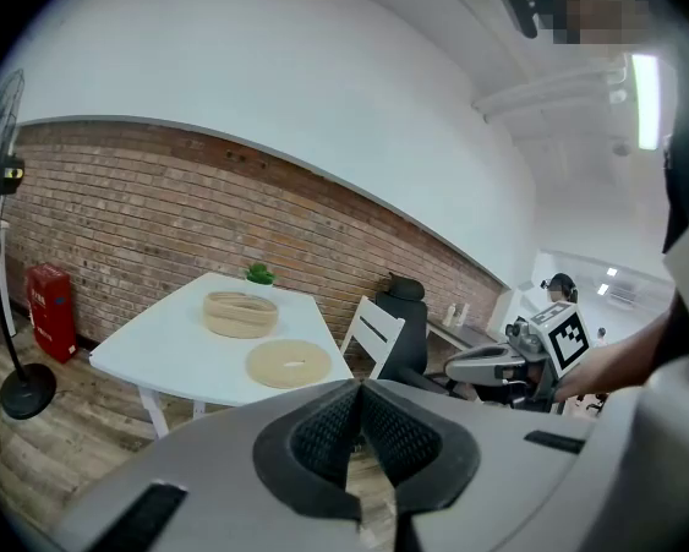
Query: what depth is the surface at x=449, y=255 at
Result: The surface at x=449, y=255 sits about 154.3 cm away.
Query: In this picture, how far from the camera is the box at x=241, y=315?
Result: Maybe 46.0 cm.
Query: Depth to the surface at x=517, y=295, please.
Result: I'd say 198.1 cm.
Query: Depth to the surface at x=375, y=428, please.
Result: The depth is 7.8 cm.
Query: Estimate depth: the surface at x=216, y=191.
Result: It's 84.5 cm away.
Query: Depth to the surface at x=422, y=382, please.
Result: The depth is 67.1 cm.
